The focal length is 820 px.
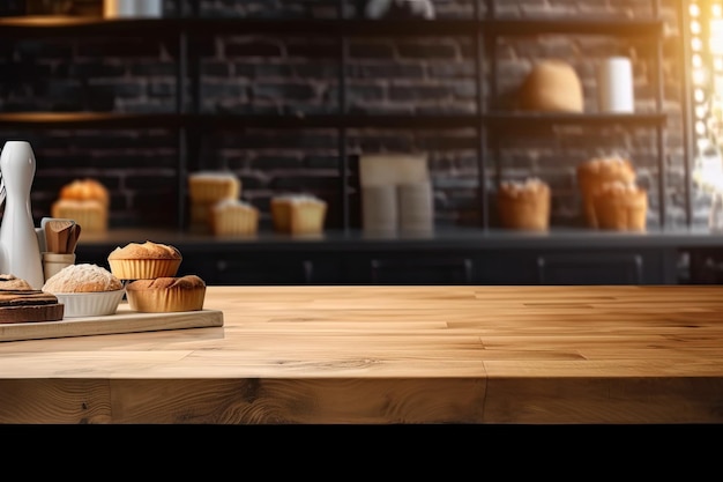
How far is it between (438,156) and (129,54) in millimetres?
1499

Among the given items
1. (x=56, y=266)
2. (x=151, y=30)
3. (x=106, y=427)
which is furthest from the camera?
(x=151, y=30)

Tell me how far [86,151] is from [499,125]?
74.1 inches

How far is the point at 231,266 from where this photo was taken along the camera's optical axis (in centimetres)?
299

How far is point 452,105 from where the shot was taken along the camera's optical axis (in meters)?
3.86

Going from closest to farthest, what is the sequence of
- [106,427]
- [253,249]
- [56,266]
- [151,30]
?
[106,427] → [56,266] → [253,249] → [151,30]

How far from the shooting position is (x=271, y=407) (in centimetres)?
70

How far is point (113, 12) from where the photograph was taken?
3.47m

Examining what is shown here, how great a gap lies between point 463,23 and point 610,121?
785 millimetres

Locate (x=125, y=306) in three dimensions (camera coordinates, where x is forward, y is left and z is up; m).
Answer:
(1.19, 0.34, -0.10)

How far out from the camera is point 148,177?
3.75m

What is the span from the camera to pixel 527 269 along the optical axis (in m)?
3.04

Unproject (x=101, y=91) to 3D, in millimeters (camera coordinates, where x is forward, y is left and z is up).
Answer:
(3766, 1202, 688)

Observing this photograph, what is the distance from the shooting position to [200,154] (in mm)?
3740

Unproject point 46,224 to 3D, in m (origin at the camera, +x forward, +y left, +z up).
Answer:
(1.20, 0.46, 0.02)

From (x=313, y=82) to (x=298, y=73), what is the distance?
0.08 meters

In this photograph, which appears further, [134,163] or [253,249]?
[134,163]

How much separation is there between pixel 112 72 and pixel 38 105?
37 cm

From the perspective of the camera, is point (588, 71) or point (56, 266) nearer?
point (56, 266)

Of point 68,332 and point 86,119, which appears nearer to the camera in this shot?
point 68,332

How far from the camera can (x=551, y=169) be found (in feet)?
12.6

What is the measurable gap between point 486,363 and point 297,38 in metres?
3.24

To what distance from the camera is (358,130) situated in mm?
3789
